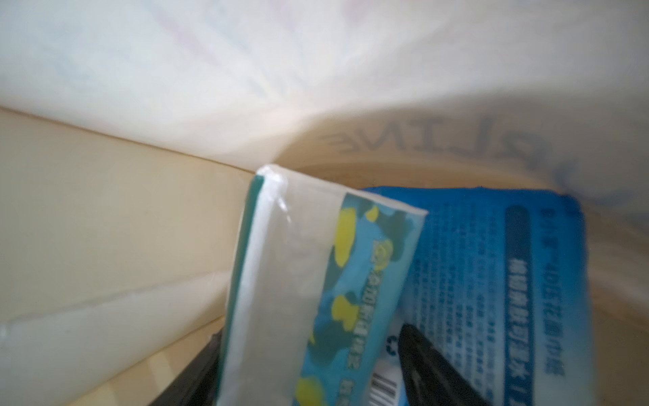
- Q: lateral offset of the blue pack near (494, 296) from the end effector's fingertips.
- Right: 6.2 cm
